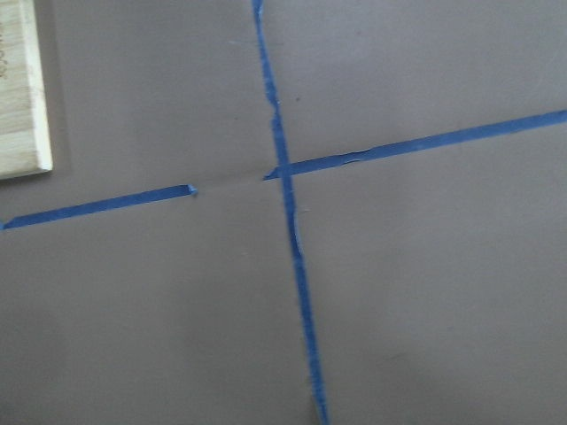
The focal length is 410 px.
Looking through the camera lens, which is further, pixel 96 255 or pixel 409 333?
pixel 96 255

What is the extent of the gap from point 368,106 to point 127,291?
0.27 metres

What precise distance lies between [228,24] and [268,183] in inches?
5.61

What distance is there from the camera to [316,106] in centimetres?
34.7

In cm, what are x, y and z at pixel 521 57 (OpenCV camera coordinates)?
(19.1, -12.4, 32.9)

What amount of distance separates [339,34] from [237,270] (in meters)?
0.22

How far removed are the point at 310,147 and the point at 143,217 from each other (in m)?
0.16

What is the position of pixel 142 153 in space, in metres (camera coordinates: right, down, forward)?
(-0.126, -0.051, 0.363)

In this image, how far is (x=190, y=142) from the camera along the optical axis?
358 millimetres

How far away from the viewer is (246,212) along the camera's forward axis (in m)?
0.35

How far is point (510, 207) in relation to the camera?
1.090ft

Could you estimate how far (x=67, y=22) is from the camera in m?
0.37

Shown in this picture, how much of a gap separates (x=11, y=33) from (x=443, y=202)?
15.75 inches

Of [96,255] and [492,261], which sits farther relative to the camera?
[96,255]

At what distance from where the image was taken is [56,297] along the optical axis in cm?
37.5

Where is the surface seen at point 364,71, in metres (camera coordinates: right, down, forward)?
(0.067, -0.117, 0.342)

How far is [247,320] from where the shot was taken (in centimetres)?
35.5

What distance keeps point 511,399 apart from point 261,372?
0.682 ft

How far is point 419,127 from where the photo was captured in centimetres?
33.9

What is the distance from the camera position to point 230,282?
0.36 metres

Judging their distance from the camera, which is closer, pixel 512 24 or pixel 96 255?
pixel 512 24
